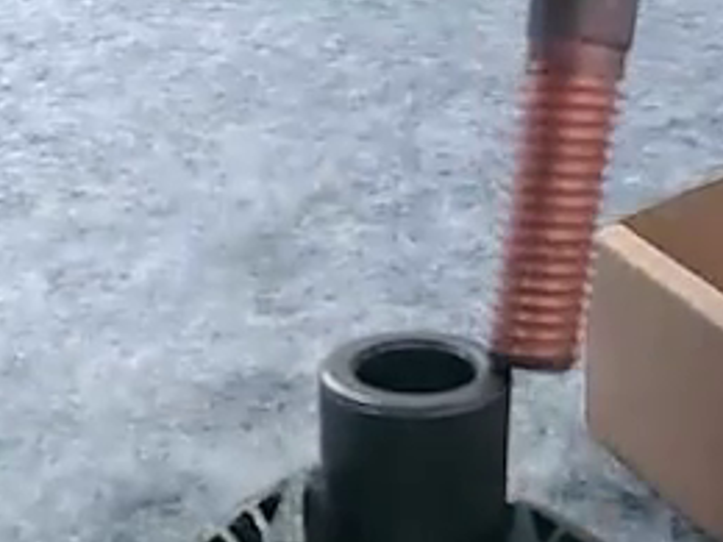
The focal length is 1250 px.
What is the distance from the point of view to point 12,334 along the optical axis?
0.235 metres

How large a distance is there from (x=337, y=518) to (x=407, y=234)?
0.145 meters

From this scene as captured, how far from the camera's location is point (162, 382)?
0.219 meters

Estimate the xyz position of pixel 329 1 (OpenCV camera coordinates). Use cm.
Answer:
(-1.0, -8.2, 38.3)

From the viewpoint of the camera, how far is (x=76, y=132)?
12.09 inches

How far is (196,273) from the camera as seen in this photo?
9.78 inches

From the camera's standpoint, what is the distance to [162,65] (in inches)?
13.49

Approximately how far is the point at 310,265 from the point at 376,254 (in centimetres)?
1.3

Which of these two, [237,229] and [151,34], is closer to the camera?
[237,229]

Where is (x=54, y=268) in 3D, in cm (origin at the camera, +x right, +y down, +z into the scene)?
(-6.0, -0.1, 25.3)

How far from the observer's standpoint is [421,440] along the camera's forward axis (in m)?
0.110

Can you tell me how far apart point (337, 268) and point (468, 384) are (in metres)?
0.135

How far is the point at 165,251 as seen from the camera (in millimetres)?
256

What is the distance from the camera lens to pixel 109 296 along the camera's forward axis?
24.4 cm

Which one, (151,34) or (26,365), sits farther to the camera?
(151,34)

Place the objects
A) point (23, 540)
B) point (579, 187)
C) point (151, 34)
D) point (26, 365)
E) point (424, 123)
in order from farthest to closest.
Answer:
point (151, 34) → point (424, 123) → point (26, 365) → point (23, 540) → point (579, 187)

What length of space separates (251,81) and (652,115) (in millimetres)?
104
